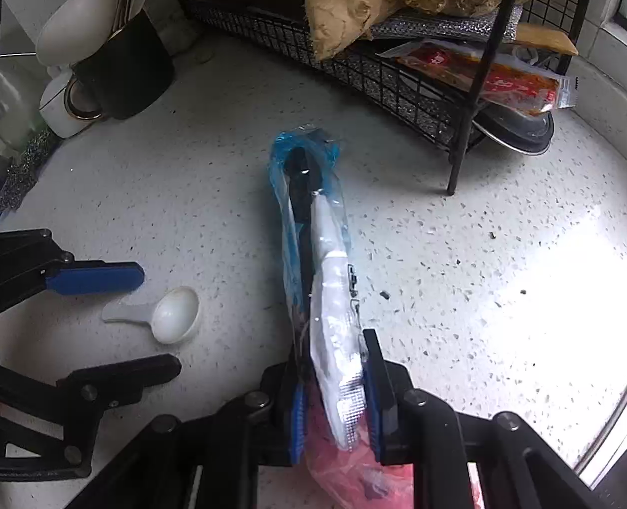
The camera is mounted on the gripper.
Prompt: For the spot at 324,234 and the spot at 486,128, whose distance to the camera is larger? Return JSON.
Response: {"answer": "spot at 486,128"}

Prompt: hey which is further back, the spot at 405,207 or the spot at 252,417
Return JSON.
Response: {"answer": "spot at 405,207"}

Prompt: between the spot at 538,346 and the spot at 210,281 which is further from camera
Return JSON.
Response: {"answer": "spot at 210,281"}

Prompt: What's the depth of the spot at 476,55 in this frame in meters? Return JSON.
Response: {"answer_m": 0.113}

